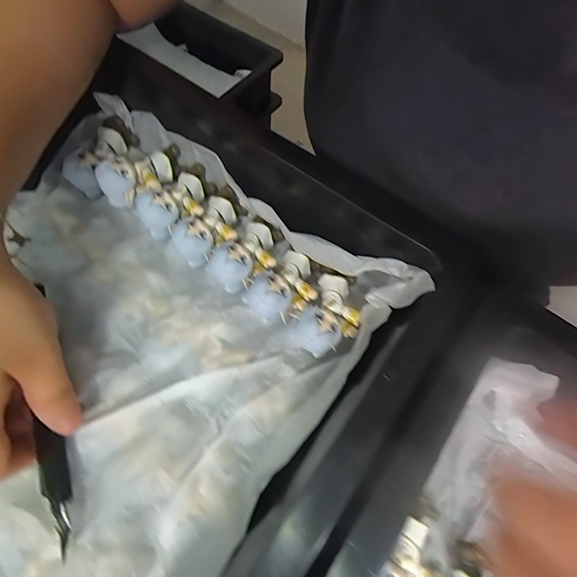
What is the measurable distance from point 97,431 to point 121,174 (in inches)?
6.51

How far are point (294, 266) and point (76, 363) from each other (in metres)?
0.150

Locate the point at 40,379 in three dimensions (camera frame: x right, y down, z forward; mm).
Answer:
(-118, 43, 152)

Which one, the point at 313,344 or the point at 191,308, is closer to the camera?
the point at 313,344

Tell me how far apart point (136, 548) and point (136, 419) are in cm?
6.3

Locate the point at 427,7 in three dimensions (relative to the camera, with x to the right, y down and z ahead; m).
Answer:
(0.066, -0.133, 0.152)

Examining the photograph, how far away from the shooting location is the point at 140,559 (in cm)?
16.5

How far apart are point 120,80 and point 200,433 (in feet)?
0.864

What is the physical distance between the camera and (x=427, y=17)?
154 millimetres

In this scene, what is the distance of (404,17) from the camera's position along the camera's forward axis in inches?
6.19

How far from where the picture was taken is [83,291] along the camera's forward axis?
21.6 centimetres

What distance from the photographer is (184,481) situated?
0.178 m

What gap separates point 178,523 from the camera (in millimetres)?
170

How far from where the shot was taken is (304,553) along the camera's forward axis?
0.120m

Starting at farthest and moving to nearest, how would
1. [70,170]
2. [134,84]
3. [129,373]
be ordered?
[134,84], [70,170], [129,373]

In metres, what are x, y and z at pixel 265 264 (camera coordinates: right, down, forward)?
(-0.015, -0.016, 0.214)

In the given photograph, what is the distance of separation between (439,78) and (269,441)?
216 millimetres

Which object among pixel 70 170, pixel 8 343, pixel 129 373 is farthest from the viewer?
pixel 70 170

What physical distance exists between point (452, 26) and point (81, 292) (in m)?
0.260

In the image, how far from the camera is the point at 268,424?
0.187m

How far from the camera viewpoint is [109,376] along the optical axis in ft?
0.634

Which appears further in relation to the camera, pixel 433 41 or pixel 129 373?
pixel 129 373
